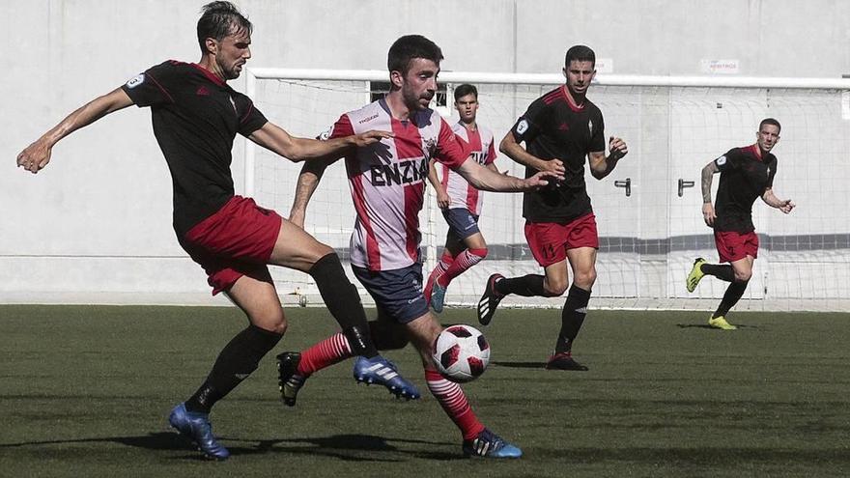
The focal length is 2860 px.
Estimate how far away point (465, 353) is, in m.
12.266
